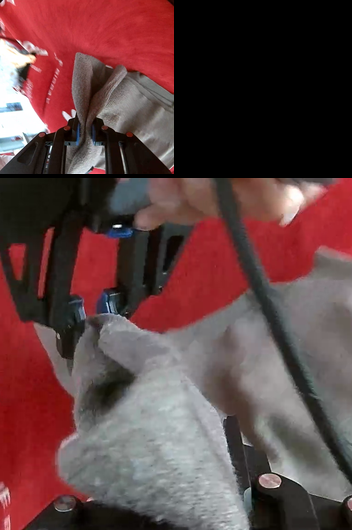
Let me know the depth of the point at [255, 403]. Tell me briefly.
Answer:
The camera is 207 mm from the point at [255, 403].
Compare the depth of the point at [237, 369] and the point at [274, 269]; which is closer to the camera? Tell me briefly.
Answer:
The point at [237, 369] is closest.
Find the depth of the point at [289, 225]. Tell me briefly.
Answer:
It's about 320 mm away.
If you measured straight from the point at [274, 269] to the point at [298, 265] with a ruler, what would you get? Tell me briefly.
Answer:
roughly 38 mm
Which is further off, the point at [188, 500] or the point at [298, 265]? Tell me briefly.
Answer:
The point at [298, 265], by depth.
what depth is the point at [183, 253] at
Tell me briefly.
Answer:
Roughly 301 mm from the viewpoint.
